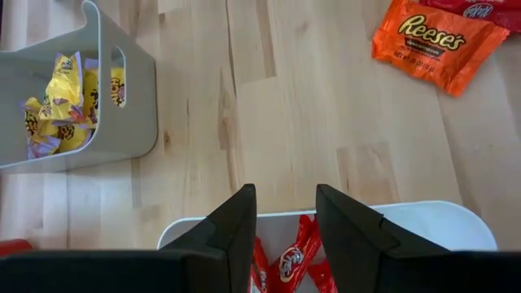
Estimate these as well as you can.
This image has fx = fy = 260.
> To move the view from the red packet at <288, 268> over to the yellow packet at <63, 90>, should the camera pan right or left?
Left
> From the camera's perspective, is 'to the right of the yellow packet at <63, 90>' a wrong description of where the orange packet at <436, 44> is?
No
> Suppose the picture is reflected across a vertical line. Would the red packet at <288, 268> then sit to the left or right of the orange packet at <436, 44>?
Right
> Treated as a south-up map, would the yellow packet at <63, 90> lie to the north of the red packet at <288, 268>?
No
